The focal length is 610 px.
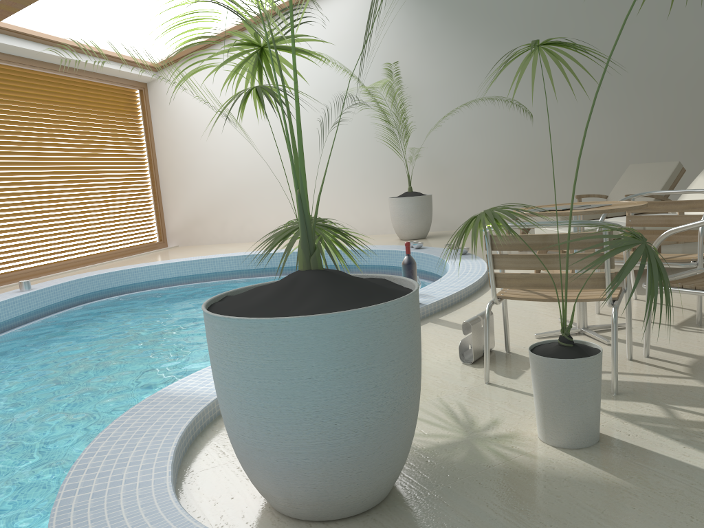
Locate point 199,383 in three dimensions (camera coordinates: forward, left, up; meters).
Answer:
(2.89, 0.73, -0.57)

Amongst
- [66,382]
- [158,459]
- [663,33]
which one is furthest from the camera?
[663,33]

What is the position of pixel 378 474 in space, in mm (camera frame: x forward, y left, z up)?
(1721, -75, -593)

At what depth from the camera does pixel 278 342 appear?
1.57m

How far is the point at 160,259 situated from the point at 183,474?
25.2 ft

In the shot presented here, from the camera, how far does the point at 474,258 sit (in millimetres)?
6170

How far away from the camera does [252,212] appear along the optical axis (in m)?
10.9

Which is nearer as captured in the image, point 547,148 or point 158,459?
point 158,459

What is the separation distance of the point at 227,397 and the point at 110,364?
332cm

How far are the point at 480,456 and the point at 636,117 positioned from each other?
27.4ft

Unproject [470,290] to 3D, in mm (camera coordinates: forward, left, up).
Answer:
(4754, -925, -206)

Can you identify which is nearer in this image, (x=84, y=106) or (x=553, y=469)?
(x=553, y=469)

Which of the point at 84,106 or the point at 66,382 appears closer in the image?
the point at 66,382

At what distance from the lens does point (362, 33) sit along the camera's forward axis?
9.88 meters

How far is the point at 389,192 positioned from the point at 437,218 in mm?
919

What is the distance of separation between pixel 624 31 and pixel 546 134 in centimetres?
176

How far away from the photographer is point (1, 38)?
305 inches

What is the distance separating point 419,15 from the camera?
9600mm

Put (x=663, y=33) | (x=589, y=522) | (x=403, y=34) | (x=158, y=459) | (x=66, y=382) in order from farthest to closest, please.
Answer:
(x=403, y=34), (x=663, y=33), (x=66, y=382), (x=158, y=459), (x=589, y=522)

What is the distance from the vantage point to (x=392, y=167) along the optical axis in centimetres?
1009

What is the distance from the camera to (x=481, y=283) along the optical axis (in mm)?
5037

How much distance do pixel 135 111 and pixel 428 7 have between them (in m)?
5.56

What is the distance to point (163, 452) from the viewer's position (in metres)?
2.16
